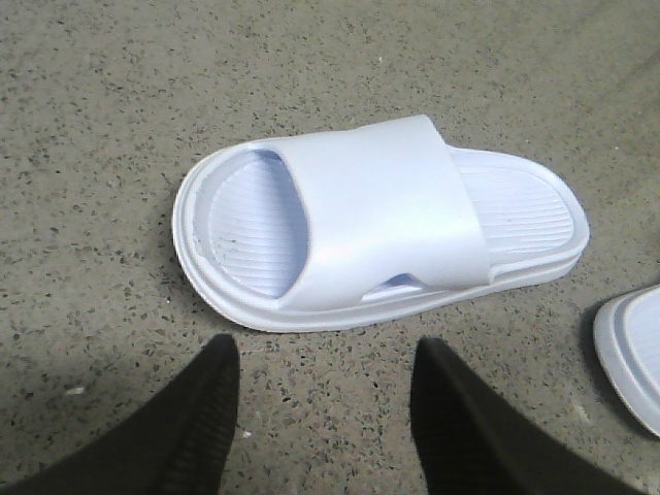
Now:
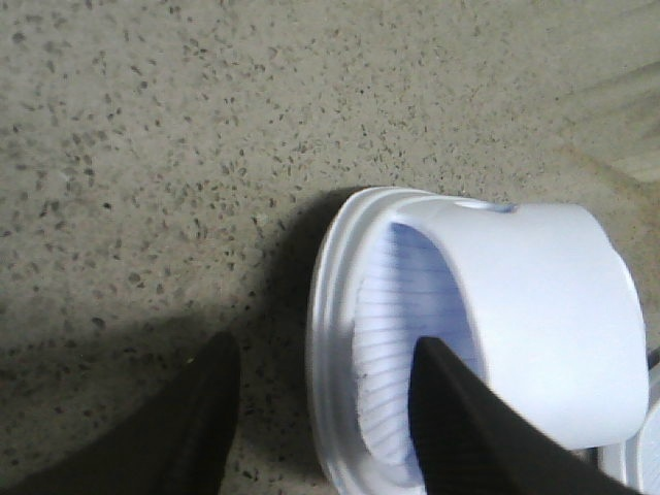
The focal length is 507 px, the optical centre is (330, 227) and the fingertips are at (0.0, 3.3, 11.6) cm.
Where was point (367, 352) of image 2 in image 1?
[237, 229]
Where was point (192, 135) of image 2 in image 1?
[113, 132]
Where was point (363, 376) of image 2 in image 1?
[230, 241]
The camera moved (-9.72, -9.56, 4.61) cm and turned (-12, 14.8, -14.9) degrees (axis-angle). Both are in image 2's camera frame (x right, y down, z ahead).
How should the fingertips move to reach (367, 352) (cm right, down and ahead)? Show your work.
In image 1: (237, 229)
Lens distortion: small
Corrected for the turn = (237, 229) rotated by (12, -14.8, 14.9) degrees = (106, 72)
Parallax in y = 72 − 352 = -280 px
Pixels from centre = 72 − 227 = -155 px
Depth = (focal length × move down − pixels from centre × move ahead) / parallax = (507 × (-9.56) − (-155) × 4.61) / (-280) = (-4846.92 − (-714.55)) / (-280) = -4132.37 / (-280) = 14.8 cm
Right of the camera = (x − centre x) × depth / focal length = (367 − 330) × 14.8 / 507 = 1.1 cm
Down from the camera = (y − centre y) × depth / focal length = (352 − 227) × 14.8 / 507 = 3.6 cm
From the fingertips = (right, down, depth) − fingertips = (1.1, 3.6, 14.8) − (0.0, 3.3, 11.6) = (1.1, 0.3, 3.2) cm
Would the fingertips close on that exact spot? no
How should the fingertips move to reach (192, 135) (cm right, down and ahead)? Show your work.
In image 1: (113, 132)
Lens distortion: small
Corrected for the turn = (113, 132) rotated by (12, -14.8, 14.9) degrees = (-34, -98)
Parallax in y = -98 − 135 = -233 px
Pixels from centre = -98 − 227 = -325 px
Depth = (focal length × move down − pixels from centre × move ahead) / parallax = (507 × (-9.56) − (-325) × 4.61) / (-233) = (-4846.92 − (-1498.25)) / (-233) = -3348.67 / (-233) = 14.4 cm
Right of the camera = (x − centre x) × depth / focal length = (192 − 330) × 14.4 / 507 = -3.9 cm
Down from the camera = (y − centre y) × depth / focal length = (135 − 227) × 14.4 / 507 = -2.6 cm
From the fingertips = (right, down, depth) − fingertips = (-3.9, -2.6, 14.4) − (0.0, 3.3, 11.6) = (-3.9, -5.9, 2.8) cm
Would the fingertips close on that exact spot? no
